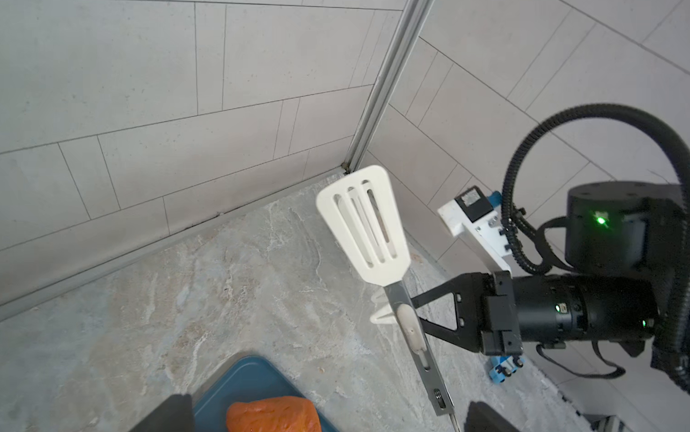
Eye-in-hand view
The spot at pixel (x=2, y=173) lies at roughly 30cm from the camera.
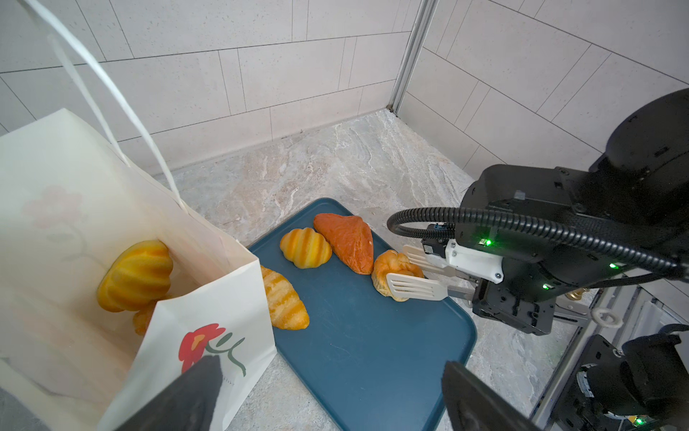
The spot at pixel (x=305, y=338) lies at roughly 37cm from the camera.
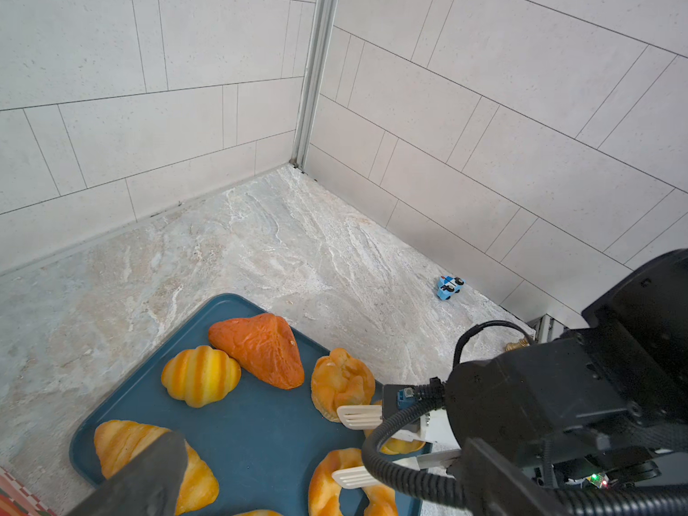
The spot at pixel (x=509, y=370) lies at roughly 16cm from the camera.
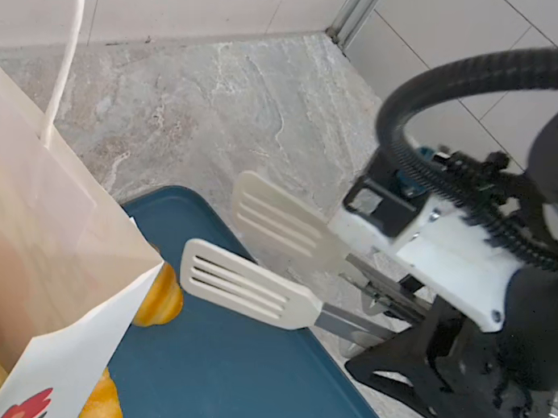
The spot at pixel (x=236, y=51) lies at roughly 79cm from the camera.
